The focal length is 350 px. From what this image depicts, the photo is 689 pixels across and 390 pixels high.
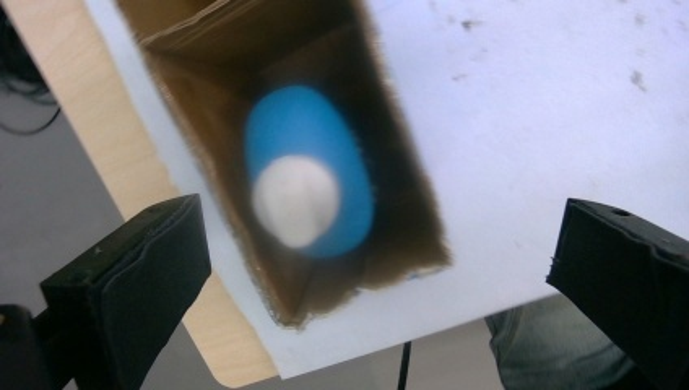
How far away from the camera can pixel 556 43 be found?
0.28 meters

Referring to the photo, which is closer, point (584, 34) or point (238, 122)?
point (238, 122)

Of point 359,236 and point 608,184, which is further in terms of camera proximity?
point 608,184

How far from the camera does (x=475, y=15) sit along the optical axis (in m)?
0.29

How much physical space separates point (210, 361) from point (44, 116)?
3.571 ft

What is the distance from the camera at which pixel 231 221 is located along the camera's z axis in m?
0.17

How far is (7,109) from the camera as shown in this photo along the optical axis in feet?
3.50

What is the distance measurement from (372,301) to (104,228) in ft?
3.60

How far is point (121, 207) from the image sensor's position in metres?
0.38

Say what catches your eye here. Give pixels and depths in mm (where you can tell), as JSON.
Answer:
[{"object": "box", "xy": [407, 202]}, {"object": "bottle", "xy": [314, 173], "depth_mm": 131}]

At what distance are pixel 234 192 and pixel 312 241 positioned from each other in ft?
0.23

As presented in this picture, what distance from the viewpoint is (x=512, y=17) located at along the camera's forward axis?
28.3 centimetres

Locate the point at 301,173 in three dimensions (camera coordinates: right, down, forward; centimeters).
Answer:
(-1.6, -0.8, 13.0)

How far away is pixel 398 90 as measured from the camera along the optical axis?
304 mm

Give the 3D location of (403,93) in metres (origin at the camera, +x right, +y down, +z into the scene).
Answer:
(0.051, -0.088, 0.305)

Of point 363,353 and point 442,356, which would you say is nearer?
point 363,353

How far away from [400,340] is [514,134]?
0.737 feet

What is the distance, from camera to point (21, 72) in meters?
1.04
